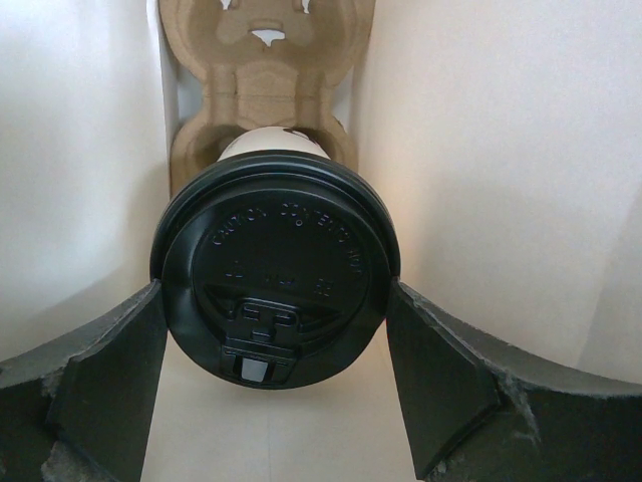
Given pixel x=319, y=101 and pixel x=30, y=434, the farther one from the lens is pixel x=319, y=101.
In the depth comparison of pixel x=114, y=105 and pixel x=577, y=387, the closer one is pixel x=577, y=387.
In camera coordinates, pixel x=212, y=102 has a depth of 213 millimeters.
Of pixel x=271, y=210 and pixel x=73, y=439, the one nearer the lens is pixel x=73, y=439.
